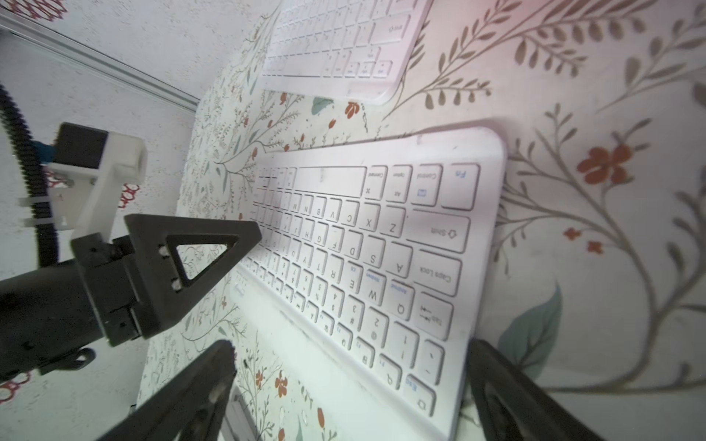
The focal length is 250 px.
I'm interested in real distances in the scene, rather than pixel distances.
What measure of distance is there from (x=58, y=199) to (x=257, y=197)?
144 mm

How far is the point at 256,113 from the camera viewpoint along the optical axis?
329mm

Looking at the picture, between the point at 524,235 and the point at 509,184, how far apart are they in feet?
0.066

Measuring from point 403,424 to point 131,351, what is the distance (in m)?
0.782

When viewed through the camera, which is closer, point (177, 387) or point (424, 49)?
point (177, 387)

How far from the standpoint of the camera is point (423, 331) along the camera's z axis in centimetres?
11.2

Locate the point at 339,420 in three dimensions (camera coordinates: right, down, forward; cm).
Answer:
(-0.6, 10.9, 14.1)

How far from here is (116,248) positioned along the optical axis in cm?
15.5

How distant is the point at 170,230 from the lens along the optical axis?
5.91 inches

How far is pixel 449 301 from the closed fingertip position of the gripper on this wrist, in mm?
47

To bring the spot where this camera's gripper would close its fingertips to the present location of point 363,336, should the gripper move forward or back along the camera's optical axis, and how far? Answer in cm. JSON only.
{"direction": "forward", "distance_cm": 4.1}

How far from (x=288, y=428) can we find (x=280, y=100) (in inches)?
11.24

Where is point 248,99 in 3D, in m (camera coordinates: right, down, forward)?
(-0.148, -0.159, 0.361)

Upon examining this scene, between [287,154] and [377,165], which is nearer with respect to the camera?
[377,165]

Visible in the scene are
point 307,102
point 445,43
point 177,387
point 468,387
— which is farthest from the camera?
point 307,102

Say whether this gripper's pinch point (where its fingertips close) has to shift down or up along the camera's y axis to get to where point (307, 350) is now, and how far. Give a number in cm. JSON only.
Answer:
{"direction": "down", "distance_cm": 3.6}

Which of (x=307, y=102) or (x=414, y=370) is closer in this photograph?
(x=414, y=370)

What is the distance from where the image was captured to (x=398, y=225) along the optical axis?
0.131 metres

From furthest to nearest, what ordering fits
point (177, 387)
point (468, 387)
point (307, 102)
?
point (307, 102) > point (468, 387) > point (177, 387)

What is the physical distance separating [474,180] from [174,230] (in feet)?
0.560

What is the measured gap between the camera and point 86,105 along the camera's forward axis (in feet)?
1.826

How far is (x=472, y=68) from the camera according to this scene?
0.396 feet

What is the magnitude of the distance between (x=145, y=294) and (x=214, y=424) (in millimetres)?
87

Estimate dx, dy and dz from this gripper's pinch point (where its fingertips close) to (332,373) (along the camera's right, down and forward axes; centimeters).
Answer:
(-1.1, 3.8, 5.4)

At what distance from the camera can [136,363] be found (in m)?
0.613

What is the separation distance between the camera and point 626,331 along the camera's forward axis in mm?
73

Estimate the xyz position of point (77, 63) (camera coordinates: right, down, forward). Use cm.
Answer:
(-60.9, -31.7, 54.8)
